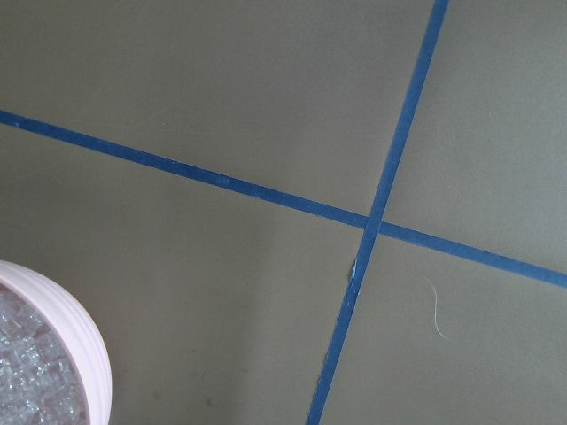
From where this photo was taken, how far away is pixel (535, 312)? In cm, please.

Roughly 31.5cm from the viewpoint.

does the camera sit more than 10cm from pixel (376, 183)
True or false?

true

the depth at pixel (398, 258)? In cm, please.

Looks like 31.6cm.

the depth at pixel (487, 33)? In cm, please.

It's roughly 30.7cm from the lens.

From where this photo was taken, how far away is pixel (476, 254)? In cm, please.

About 31.4cm.

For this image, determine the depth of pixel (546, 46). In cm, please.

Pixel (546, 46) sits about 30.6cm away.

